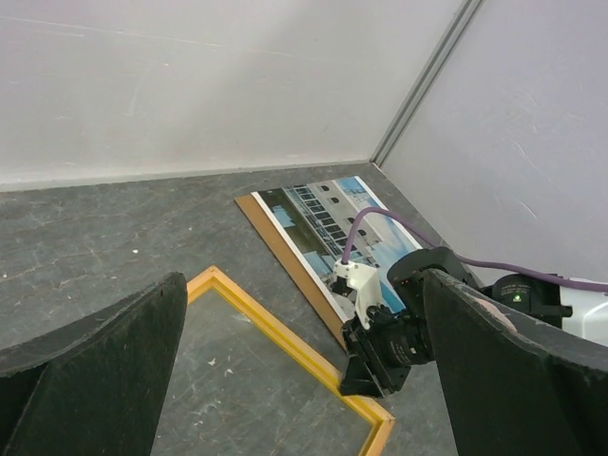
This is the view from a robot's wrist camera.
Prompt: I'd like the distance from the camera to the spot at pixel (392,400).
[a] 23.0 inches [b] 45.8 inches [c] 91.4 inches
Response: [a] 23.0 inches

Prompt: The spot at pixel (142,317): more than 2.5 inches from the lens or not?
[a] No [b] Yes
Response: [b] Yes

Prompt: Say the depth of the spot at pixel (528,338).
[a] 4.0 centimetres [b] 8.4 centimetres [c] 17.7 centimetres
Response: [b] 8.4 centimetres

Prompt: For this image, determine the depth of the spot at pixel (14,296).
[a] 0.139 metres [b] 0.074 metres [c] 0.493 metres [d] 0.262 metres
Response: [c] 0.493 metres

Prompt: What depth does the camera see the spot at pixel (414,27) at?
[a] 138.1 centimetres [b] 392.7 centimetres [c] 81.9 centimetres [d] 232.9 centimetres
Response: [c] 81.9 centimetres

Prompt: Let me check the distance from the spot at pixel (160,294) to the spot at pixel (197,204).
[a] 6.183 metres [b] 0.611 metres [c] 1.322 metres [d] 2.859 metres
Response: [b] 0.611 metres

